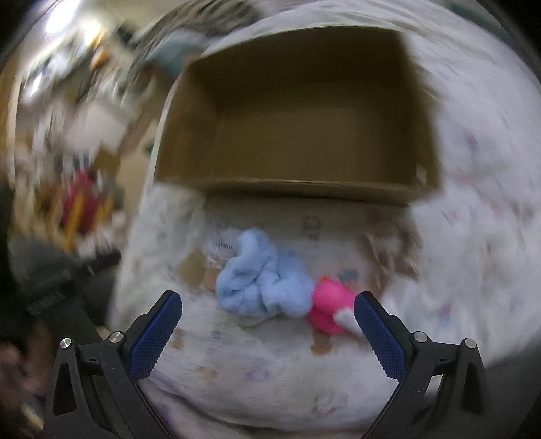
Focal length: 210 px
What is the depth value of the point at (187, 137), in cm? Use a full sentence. The z-distance from the camera to the point at (187, 137) is 25.6 cm.
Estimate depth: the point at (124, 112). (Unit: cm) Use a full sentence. The distance from the camera to the point at (124, 112) is 192.3 cm.
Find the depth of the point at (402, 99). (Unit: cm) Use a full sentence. The point at (402, 99) appears at a camera distance of 16.4 cm.
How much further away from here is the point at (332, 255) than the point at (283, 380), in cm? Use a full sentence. Behind the point at (283, 380), at a greater camera distance, sits the point at (332, 255), by 5.2 cm.
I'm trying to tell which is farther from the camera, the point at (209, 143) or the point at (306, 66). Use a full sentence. Of the point at (209, 143) and the point at (306, 66), the more remote from the camera is the point at (209, 143).
